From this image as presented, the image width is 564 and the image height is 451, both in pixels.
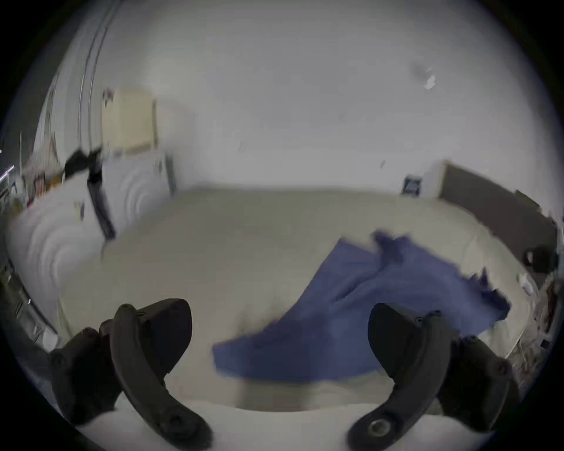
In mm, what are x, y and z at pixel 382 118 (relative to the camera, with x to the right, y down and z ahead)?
(673, -724, 830)

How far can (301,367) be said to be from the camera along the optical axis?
19.6 centimetres

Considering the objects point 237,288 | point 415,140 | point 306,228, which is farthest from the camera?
point 415,140

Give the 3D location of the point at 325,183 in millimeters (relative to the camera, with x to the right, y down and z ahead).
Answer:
(293, -292, 1097)

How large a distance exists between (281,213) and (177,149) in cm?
105.0

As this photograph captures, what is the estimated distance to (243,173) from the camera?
1.12 metres

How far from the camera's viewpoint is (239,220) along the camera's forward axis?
618 mm

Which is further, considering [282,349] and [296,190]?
[296,190]

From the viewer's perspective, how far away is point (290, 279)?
0.36 m

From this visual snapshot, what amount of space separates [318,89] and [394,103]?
542 mm

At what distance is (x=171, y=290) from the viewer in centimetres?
32.5

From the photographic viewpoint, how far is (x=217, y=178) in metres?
1.15

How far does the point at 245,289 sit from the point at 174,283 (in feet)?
0.61

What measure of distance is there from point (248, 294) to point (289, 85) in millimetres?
1136

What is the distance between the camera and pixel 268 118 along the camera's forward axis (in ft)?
3.03

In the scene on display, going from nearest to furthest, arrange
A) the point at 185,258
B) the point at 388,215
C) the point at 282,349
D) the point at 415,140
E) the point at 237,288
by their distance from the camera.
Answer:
the point at 282,349 → the point at 237,288 → the point at 185,258 → the point at 388,215 → the point at 415,140

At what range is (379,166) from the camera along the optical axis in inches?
39.37

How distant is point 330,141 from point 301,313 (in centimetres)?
102.0

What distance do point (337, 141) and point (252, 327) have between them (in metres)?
1.09

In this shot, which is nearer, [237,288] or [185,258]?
[237,288]

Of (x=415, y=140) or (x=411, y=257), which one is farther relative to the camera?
(x=415, y=140)

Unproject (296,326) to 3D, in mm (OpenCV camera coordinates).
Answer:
(26, 179, 265)

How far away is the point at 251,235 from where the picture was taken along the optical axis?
52.7 centimetres
